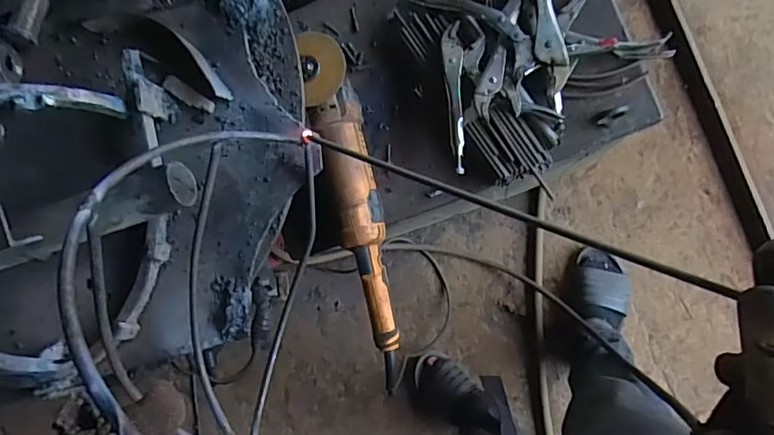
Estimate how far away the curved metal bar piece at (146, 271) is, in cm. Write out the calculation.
Endpoints: (167, 214), (126, 340)
Real size ≈ 9.5 cm
Size in the image = √((167 − 126)² + (340 − 214)²) = 133 px
Focal length ≈ 540 px
Depth = focal length × real size / size in the image = 540 × 9.5 / 133 = 38.6 cm
